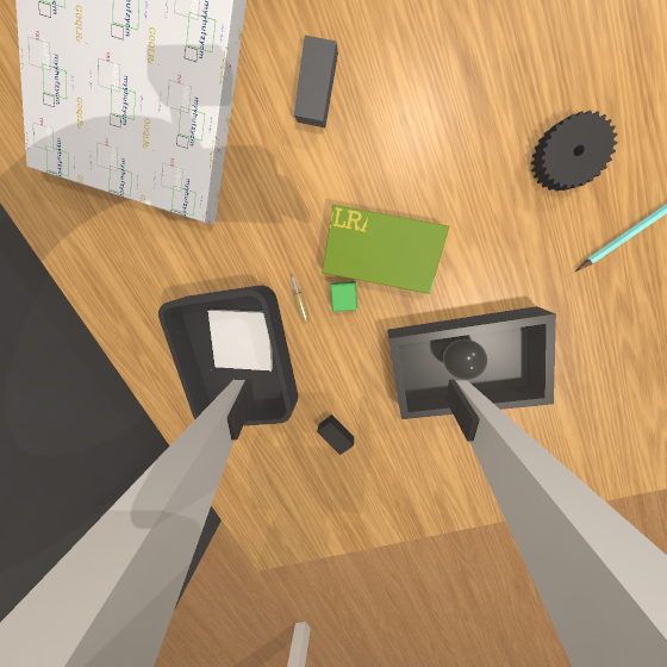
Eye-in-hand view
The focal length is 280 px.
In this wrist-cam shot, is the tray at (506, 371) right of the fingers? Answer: Yes
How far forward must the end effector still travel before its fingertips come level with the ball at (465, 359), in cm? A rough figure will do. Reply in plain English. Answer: Moving straight along its axis, the tool tip reaches the level of the ball at (465, 359) after 14 centimeters.
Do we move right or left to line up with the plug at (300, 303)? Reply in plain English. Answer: To grasp the plug at (300, 303), the jaws have to slide left.
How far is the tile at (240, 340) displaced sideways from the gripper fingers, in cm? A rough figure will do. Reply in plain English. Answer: Laterally, the tile at (240, 340) lies away from the gripper tips by 11 centimeters to the left.
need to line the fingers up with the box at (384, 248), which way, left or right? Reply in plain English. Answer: To bring the tool in line with the box at (384, 248), nudge it right.
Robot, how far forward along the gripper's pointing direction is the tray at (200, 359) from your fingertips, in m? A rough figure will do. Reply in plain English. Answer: Ignoring sideways offset, the tray at (200, 359) is ahead of the fingertips along the approach axis by 0.20 meters.
